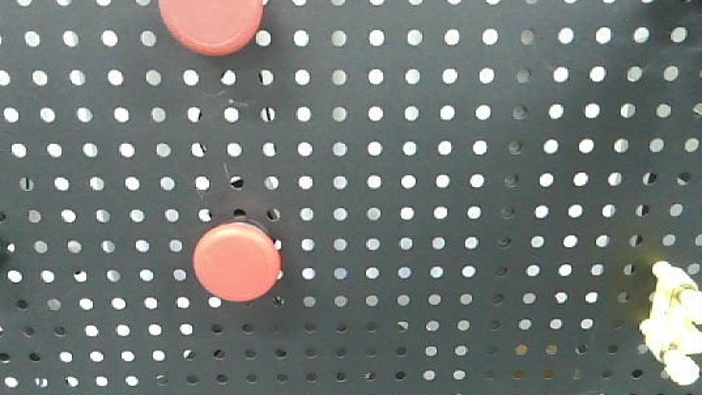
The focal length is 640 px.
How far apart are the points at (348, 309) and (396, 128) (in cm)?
9.5
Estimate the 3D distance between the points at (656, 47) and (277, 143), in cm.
16.7
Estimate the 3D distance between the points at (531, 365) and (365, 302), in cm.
9.8
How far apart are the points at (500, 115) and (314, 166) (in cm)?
8.5
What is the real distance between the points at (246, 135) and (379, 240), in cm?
7.9
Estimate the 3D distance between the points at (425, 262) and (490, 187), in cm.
4.7
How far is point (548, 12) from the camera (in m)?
0.27
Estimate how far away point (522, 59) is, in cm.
27.5
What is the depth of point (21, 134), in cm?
28.4
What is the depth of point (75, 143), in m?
0.29
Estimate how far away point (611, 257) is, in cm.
31.7
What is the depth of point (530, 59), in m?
0.28
